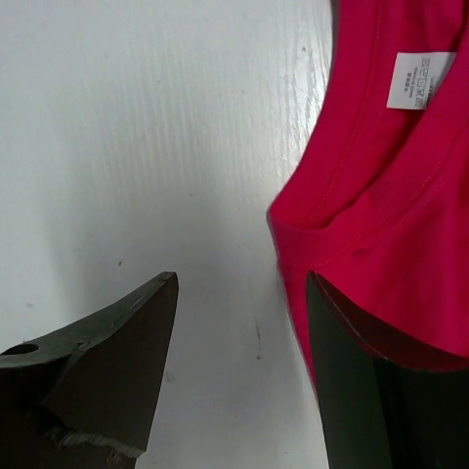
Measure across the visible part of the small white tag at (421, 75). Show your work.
Actual size ≈ 2.5 cm
Opposite edges: (421, 53), (421, 108)
Apparent size = 108 − 53 = 55 px
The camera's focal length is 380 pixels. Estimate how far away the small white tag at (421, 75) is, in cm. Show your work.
Depth = focal length × actual size / apparent size = 380 × 2.5 / 55 = 17.3 cm
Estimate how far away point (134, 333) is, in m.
0.098
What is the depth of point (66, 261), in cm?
19.3
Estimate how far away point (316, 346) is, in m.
0.127
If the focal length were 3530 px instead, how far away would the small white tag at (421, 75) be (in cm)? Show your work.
Depth = focal length × actual size / apparent size = 3530 × 2.5 / 55 = 160.5 cm
